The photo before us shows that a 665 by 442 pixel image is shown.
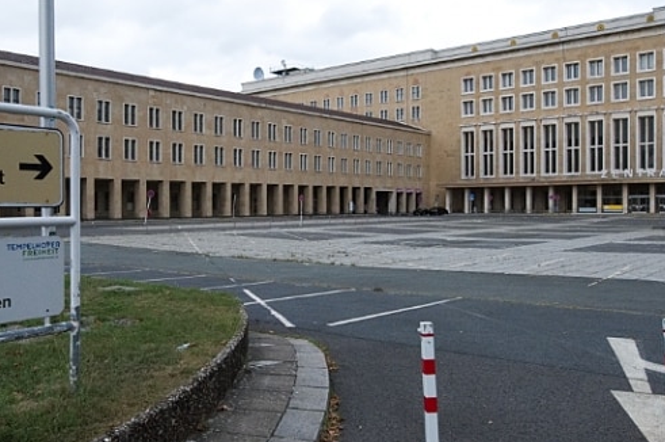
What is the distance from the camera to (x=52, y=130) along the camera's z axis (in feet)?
16.2

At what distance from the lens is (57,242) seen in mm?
4783

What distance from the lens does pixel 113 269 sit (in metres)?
17.8

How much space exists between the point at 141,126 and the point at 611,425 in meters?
60.2

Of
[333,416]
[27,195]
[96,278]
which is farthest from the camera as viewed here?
[96,278]

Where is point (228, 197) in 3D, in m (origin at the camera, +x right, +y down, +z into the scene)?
(-11.33, -2.52, 71.40)

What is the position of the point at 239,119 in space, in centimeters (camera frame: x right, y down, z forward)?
(-1024, -1084, 7201)

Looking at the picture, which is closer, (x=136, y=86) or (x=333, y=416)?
(x=333, y=416)

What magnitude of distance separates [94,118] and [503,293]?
50.7 meters

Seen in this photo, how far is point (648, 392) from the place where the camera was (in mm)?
6457

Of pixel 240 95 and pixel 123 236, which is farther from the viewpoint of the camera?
pixel 240 95

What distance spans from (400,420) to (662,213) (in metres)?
82.4

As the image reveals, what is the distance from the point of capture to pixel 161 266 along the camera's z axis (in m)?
18.8

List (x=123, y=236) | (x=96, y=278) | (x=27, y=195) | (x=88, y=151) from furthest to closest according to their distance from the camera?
(x=88, y=151)
(x=123, y=236)
(x=96, y=278)
(x=27, y=195)

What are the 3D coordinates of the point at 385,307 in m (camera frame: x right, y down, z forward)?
(0.87, 1.48, 11.69)

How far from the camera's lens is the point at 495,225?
5366cm

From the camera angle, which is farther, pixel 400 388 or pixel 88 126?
pixel 88 126

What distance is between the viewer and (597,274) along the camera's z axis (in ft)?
57.1

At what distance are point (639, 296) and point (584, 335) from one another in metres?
4.90

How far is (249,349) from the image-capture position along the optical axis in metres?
7.80

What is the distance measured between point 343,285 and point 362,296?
1844 millimetres

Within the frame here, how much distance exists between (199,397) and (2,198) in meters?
2.05

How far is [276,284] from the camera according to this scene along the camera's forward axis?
592 inches
